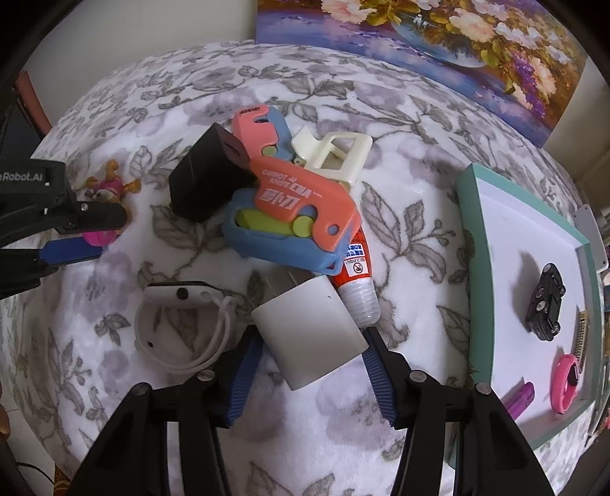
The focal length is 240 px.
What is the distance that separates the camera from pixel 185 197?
117mm

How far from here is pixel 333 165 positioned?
133 mm

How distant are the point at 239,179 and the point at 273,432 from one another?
0.142 metres

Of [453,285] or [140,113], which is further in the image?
[140,113]

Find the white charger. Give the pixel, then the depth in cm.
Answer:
(309,336), 9.9 cm

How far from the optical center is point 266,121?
6.02 inches

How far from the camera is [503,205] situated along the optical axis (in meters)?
0.167

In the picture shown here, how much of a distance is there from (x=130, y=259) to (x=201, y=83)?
24.3 cm

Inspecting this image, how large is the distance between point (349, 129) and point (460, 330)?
7.24 inches

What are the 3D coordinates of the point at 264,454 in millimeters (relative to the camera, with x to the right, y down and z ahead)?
(-25, 104, 100)

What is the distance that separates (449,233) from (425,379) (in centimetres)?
12.5

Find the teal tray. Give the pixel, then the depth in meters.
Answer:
[481, 254], 0.124 meters

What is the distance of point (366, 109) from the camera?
0.194 metres

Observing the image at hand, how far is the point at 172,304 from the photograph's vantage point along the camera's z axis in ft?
0.320

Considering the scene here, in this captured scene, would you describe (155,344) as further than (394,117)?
No

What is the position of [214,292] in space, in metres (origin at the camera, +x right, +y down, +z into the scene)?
(-0.044, 0.011, 0.102)

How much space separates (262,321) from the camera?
3.94 inches

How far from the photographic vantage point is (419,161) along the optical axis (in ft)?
0.568

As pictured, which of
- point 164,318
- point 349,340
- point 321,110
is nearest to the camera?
point 349,340
